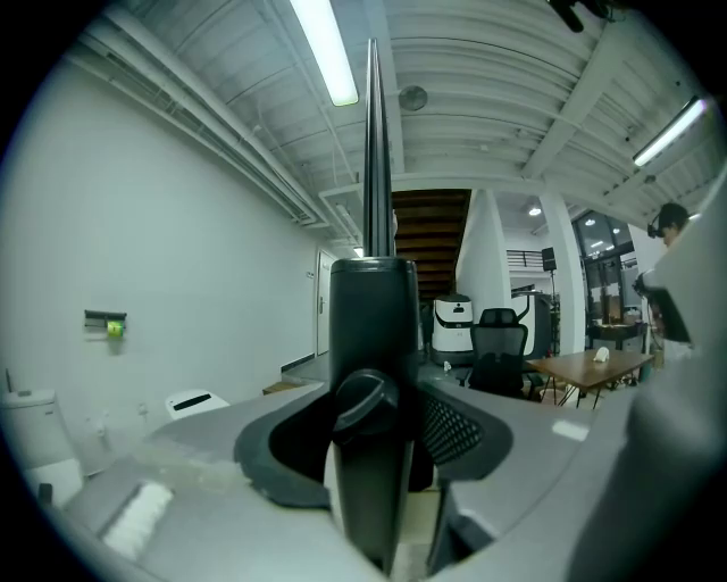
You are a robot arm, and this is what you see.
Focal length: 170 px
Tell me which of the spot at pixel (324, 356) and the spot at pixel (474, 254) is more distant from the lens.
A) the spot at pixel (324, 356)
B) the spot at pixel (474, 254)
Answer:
A
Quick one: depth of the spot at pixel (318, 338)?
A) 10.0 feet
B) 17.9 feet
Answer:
A
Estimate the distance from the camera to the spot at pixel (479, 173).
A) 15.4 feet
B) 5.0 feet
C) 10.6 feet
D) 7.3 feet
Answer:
B
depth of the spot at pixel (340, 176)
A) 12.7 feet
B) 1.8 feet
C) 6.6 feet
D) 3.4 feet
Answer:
C
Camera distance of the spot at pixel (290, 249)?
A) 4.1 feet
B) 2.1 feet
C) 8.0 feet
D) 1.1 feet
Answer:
C
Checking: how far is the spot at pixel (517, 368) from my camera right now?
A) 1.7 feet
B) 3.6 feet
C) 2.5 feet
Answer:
B
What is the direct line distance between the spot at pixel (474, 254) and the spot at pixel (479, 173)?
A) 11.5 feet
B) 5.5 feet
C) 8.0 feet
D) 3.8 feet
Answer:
D
